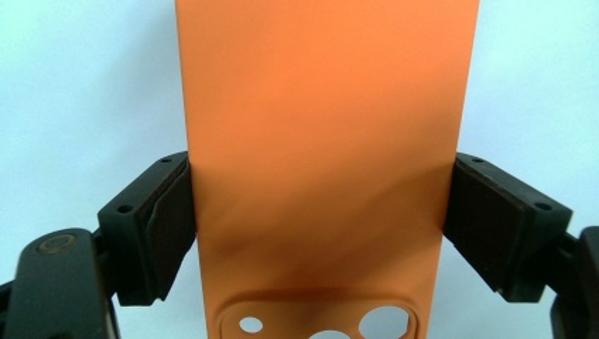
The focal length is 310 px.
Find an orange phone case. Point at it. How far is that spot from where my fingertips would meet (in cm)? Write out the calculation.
Where the fingertips would meet: at (326, 175), depth ≈ 11.2 cm
Orange phone case: at (325, 81), depth ≈ 7.4 cm
Forward = object depth - fingertip depth = 7.4 - 11.2 = -3.8 cm
Right of the fingertips ≈ -0.4 cm
Down from the fingertips ≈ -2.3 cm
Total distance = sqrt(forward^2 + right^2 + down^2) = sqrt((-3.8)^2 + (-0.4)^2 + (-2.3)^2) = 4.5 cm
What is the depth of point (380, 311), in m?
0.175
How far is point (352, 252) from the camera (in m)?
0.087
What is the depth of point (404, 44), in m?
0.072
